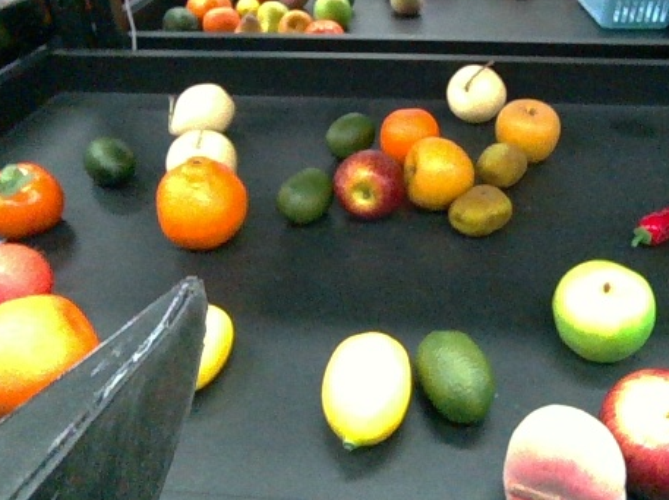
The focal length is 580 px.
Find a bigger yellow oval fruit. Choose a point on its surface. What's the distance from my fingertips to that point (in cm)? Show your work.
Where the fingertips would meet: at (436, 301), depth ≈ 10.0 cm
Bigger yellow oval fruit: at (365, 388), depth ≈ 43.9 cm
Forward = object depth - fingertip depth = 43.9 - 10.0 = 33.9 cm
Right of the fingertips ≈ -2.7 cm
Down from the fingertips ≈ 14.2 cm
Distance = √(forward² + right² + down²) = √(33.9² + (-2.7)² + 14.2²) = 36.9 cm
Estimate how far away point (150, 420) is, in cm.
8.1
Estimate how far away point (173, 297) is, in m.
0.090
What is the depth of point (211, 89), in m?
0.896
